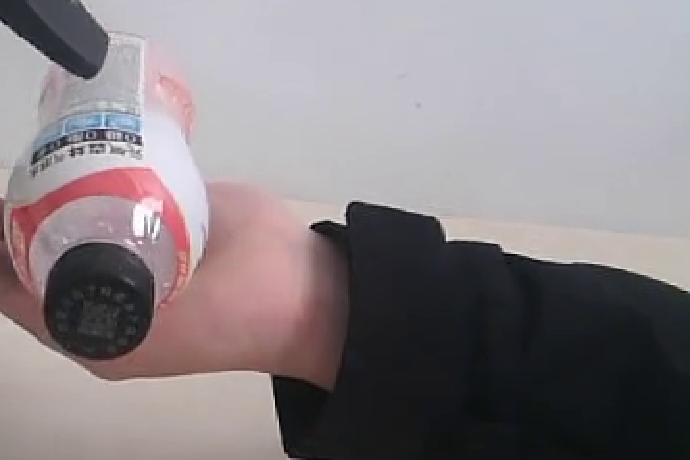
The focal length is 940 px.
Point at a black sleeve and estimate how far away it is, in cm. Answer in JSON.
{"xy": [642, 412], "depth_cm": 29.1}
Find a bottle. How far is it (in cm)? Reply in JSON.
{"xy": [108, 201], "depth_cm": 23.1}
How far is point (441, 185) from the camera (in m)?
0.648
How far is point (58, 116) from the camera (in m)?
0.257
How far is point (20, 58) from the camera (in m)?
0.623
